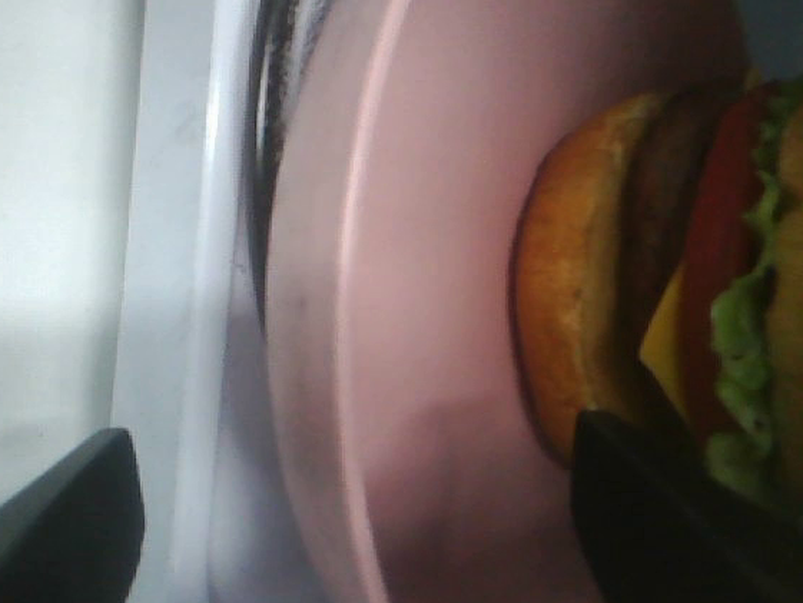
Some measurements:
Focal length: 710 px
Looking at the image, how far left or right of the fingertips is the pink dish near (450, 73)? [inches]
Approximately 1 in right.

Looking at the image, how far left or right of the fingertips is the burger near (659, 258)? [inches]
Approximately 3 in right.

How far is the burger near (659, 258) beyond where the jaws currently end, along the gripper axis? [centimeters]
Approx. 5 cm.

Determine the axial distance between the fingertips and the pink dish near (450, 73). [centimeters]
Estimated 6 cm.

